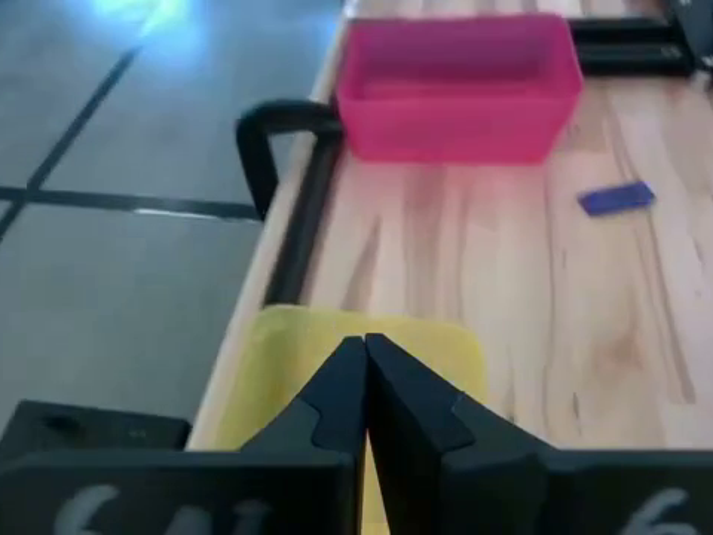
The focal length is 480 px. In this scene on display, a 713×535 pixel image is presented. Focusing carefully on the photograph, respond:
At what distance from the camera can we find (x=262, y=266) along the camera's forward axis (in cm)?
35.4

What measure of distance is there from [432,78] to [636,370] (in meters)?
0.302

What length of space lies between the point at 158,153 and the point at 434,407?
6.159 feet

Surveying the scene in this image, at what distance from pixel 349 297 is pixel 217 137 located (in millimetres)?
1594

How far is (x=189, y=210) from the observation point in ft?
5.057

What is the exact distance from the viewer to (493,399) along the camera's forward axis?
0.299 metres

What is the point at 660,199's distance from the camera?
1.253ft

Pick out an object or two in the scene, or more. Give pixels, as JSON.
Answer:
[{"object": "yellow bin", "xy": [327, 345]}]

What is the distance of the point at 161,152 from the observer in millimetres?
1738

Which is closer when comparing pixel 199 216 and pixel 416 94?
pixel 416 94

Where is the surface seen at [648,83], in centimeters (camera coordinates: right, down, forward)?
(26.7, -16.9, 46.4)

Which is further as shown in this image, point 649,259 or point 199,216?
point 199,216

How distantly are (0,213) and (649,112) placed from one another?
192.2 cm

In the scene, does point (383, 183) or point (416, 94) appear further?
point (416, 94)

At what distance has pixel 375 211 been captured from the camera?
394 mm

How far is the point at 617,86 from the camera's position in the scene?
0.465 m

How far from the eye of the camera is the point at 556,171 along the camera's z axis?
1.334ft

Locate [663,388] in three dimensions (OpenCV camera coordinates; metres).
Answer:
(0.180, 0.072, 0.296)
